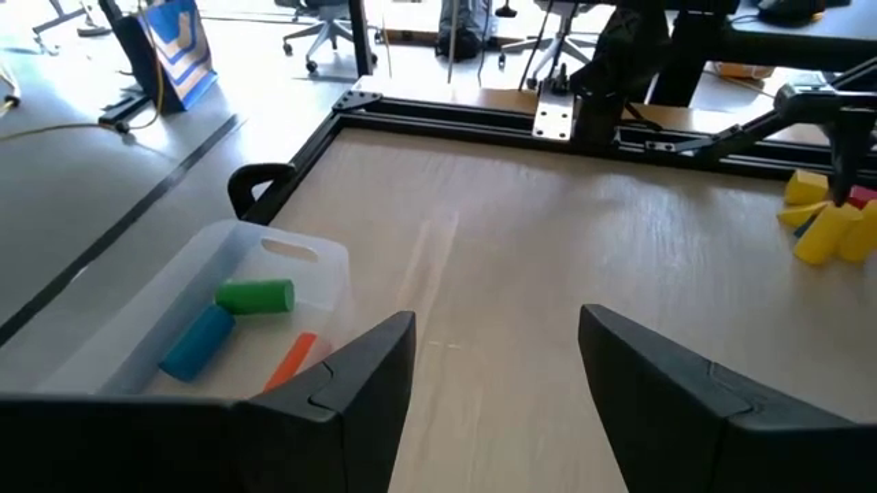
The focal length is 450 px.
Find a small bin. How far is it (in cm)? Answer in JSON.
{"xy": [239, 251], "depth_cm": 39.5}
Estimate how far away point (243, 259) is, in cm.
39.9
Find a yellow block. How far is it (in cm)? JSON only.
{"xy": [836, 219], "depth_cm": 42.5}
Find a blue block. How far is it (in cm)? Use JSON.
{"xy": [202, 340], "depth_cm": 36.1}
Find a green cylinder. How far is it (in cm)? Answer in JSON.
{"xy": [244, 296], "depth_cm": 38.5}
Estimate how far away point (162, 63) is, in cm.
232.2
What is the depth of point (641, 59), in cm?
49.5
